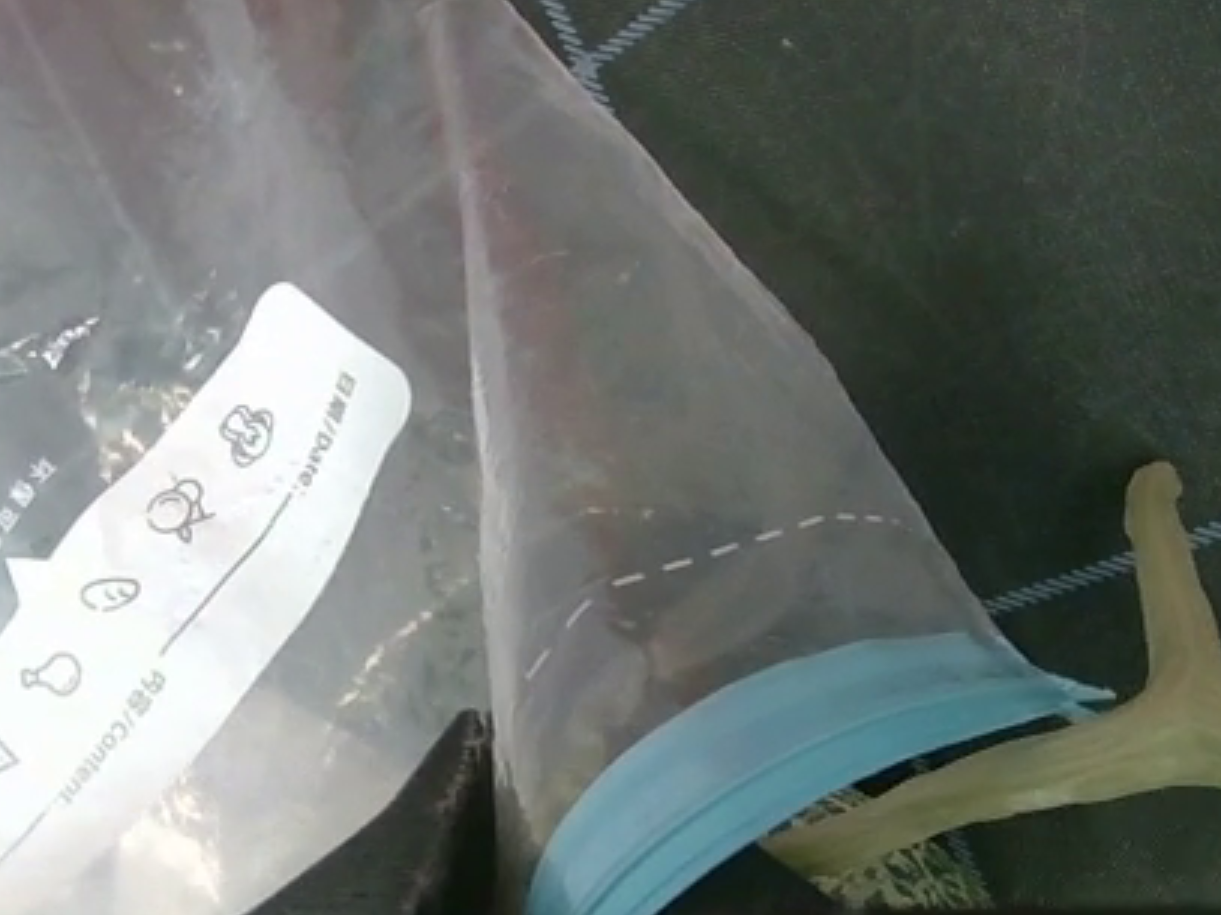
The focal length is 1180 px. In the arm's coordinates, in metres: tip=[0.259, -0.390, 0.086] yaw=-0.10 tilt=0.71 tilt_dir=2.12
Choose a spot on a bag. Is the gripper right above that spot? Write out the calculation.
Bag: pixel (178, 373)
Spot straight below the gripper: (736, 592)
Offset right in the image ~ -0.123 m
Offset up in the image ~ 0.031 m
Image right, in the arm's axes = (cos(yaw), sin(yaw)) = (cos(-0.10), sin(-0.10)) = (0.995, -0.100)
Image up, in the arm's axes = (-sin(yaw), cos(yaw)) = (0.100, 0.995)
Move = offset right * image right + offset up * image up = -0.123 * (0.995, -0.100) + 0.031 * (0.100, 0.995) = (-0.119, 0.043) m
Target = tip + move = (0.259, -0.390) + (-0.119, 0.043) = (0.140, -0.347) m
Length of the move = sqrt((-0.119)**2 + 0.043**2) = 0.127 m
Lined up (within 0.02 m)? 0.127 >= 0.02, so no
